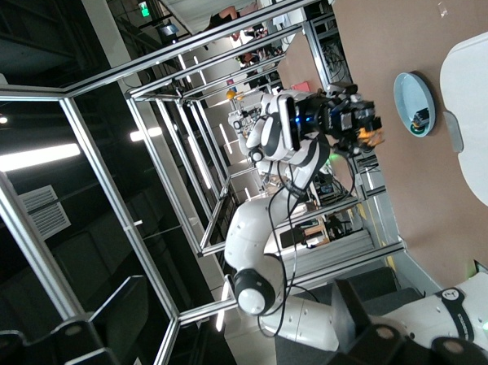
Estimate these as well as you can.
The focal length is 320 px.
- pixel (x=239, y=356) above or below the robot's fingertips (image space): below
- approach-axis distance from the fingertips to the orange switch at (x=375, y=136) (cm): 37.0
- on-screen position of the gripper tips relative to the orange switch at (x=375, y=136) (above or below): below
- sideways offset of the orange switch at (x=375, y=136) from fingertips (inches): right 7.9
